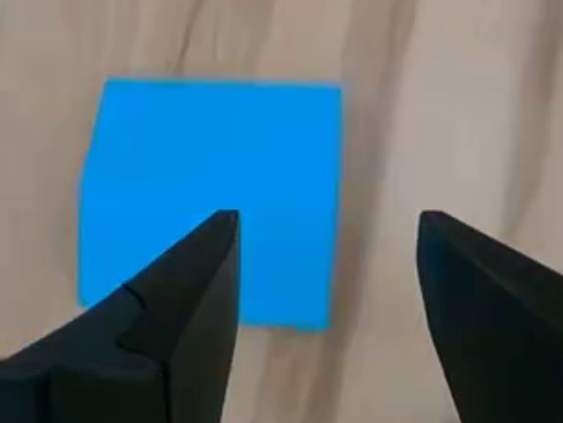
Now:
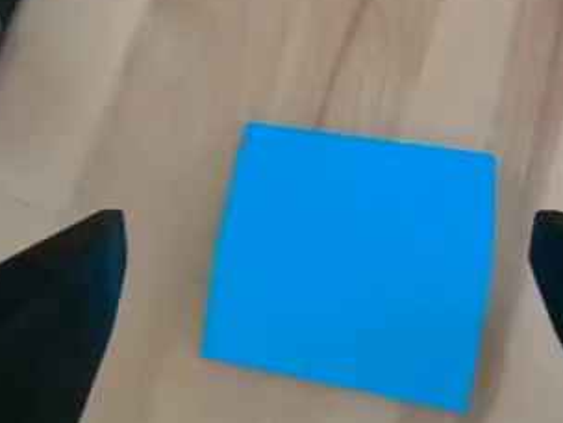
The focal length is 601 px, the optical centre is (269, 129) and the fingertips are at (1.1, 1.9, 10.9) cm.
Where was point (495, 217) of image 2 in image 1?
[343, 146]
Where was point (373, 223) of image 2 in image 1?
[226, 159]
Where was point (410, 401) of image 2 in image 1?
[278, 325]
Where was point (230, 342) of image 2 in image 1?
[98, 281]
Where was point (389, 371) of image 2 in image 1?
[250, 298]
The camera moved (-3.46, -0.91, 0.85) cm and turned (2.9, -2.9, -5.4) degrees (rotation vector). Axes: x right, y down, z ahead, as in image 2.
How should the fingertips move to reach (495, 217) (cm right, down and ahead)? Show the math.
Match in image 1: (343, 146)
Lens distortion: small
Corrected for the turn = (343, 146) rotated by (-2.9, 2.9, 5.4) degrees = (371, 185)
Shift in x = 371 - 495 = -124 px
Pixels from centre = 371 - 269 = 102 px
Depth = (focal length * move right - pixels from centre * move ahead) / shift = (601 * (-3.46) - 102 * 0.85) / (-124) = (-2079.46 - 86.7) / (-124) = -2166.16 / (-124) = 17.5 cm
Right of the camera = (x - centre x) * depth / focal length = (495 - 269) * 17.5 / 601 = 6.6 cm
Down from the camera = (y - centre y) * depth / focal length = (217 - 129) * 17.5 / 601 = 2.6 cm
From the fingertips = (right, down, depth) - fingertips = (6.6, 2.6, 17.5) - (1.1, 1.9, 10.9) = (5.5, 0.7, 6.6) cm
If I closed now, would that point be between the fingertips? no
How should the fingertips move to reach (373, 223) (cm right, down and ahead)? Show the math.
Match in image 1: (226, 159)
Lens distortion: small
Corrected for the turn = (226, 159) rotated by (-2.9, 2.9, 5.4) degrees = (252, 187)
Shift in x = 252 - 373 = -121 px
Pixels from centre = 252 - 269 = -17 px
Depth = (focal length * move right - pixels from centre * move ahead) / shift = (601 * (-3.46) - (-17) * 0.85) / (-121) = (-2079.46 - (-14.45)) / (-121) = -2065.01 / (-121) = 17.1 cm
Right of the camera = (x - centre x) * depth / focal length = (373 - 269) * 17.1 / 601 = 3.0 cm
Down from the camera = (y - centre y) * depth / focal length = (223 - 129) * 17.1 / 601 = 2.7 cm
From the fingertips = (right, down, depth) - fingertips = (3.0, 2.7, 17.1) - (1.1, 1.9, 10.9) = (1.9, 0.8, 6.2) cm
If I closed now, would that point be between the fingertips? no
